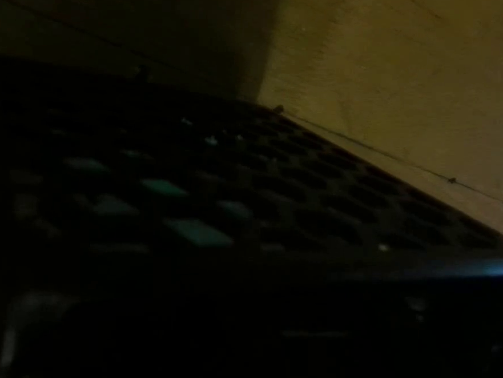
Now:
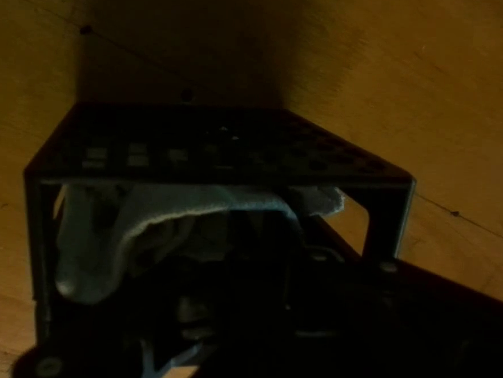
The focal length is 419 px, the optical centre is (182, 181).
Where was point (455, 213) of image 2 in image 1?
[452, 180]
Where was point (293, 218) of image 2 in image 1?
moved
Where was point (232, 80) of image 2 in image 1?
[195, 50]
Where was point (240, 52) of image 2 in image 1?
[203, 13]
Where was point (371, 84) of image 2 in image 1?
[362, 41]
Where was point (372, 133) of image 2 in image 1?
[364, 100]
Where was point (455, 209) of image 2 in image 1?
[452, 176]
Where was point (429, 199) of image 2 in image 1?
[425, 168]
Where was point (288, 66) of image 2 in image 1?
[264, 25]
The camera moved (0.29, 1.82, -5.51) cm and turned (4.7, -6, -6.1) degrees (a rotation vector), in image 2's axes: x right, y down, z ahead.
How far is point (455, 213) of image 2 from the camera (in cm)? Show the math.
Same point in image 1: (452, 180)
Lens distortion: small
Without the rotation = (452, 180) rotated by (-4.7, 6, 6.1) degrees = (517, 249)
Parallax in x = 517 - 455 = 62 px
Pixels from centre = 517 - 182 = 335 px
Depth = (focal length · move right - pixels from centre · move ahead) / parallax = (419 · 0.29 - 335 · (-5.51)) / 62 = (121.51 - (-1845.85)) / 62 = 1967.36 / 62 = 31.7 cm
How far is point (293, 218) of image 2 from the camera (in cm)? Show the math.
Same point in image 1: it moved, so can't triangulate
Depth by eye ≈ 15.5 cm
